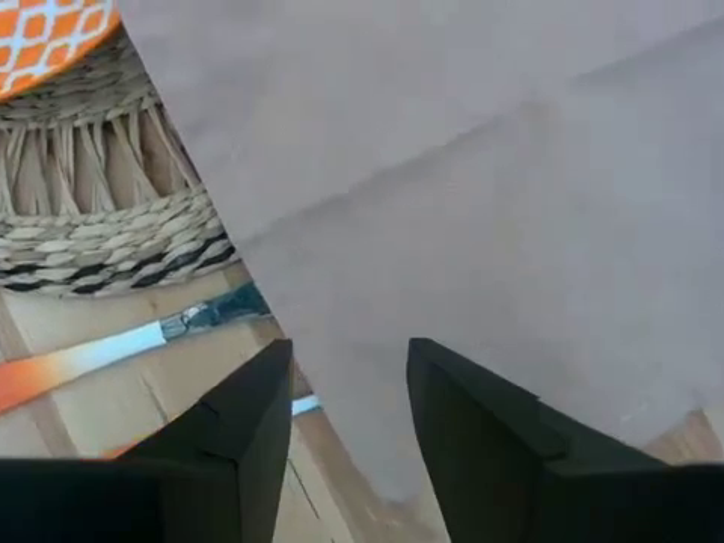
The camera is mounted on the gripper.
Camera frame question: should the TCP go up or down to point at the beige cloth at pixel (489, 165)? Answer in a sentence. To aim directly at the beige cloth, the end effector must shift, in its own camera frame, up.
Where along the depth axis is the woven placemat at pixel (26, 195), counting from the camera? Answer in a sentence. The distance from the camera to the woven placemat is 196 millimeters.
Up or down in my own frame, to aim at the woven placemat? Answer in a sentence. In the gripper's camera frame, the direction toward the woven placemat is up.
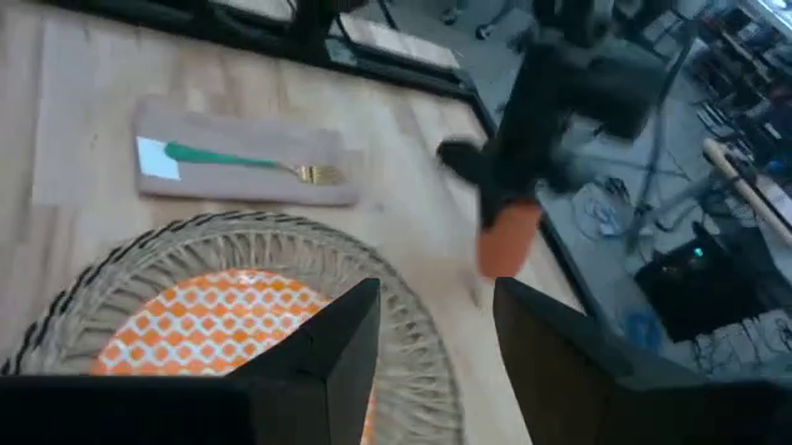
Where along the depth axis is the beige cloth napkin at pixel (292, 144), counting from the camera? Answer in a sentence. The distance from the camera to the beige cloth napkin is 510 millimeters.
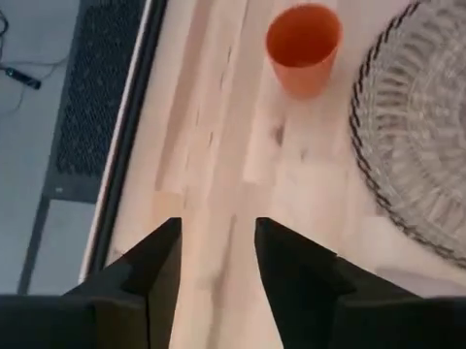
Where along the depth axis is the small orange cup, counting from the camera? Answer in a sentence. The distance from the camera to the small orange cup is 379 millimeters.
